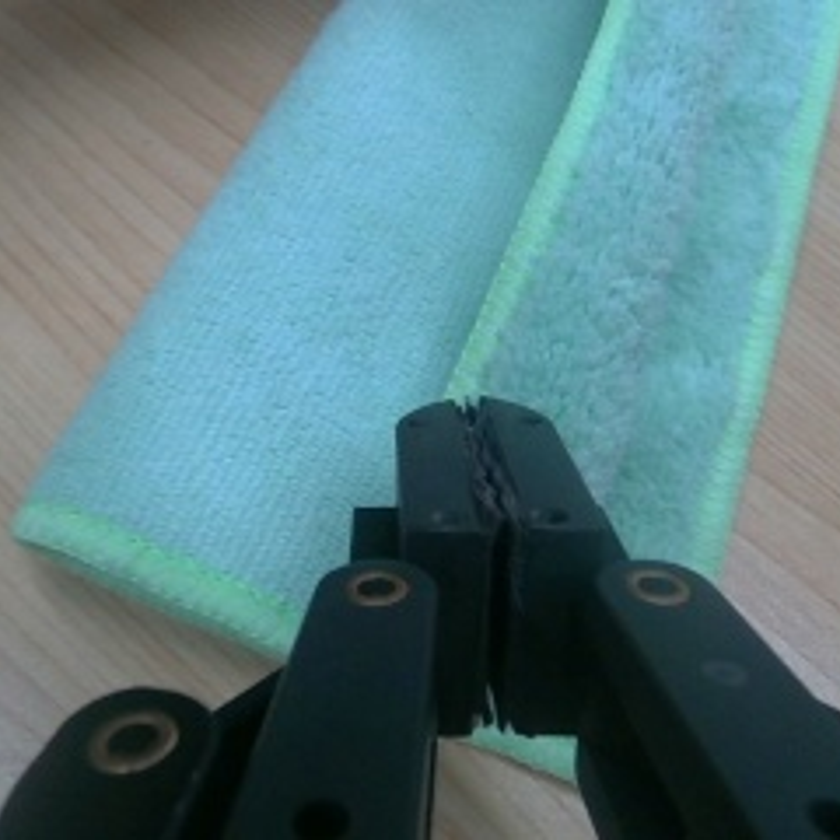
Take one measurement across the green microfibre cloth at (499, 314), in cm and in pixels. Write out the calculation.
Real size ~ 12.2 cm
Opposite edges: (186, 243), (763, 374)
Size in pixels = sqrt((763 - 186)**2 + (374 - 243)**2) = 592 px
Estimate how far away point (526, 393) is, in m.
0.129
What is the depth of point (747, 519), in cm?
13.6
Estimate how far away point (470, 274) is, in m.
0.164
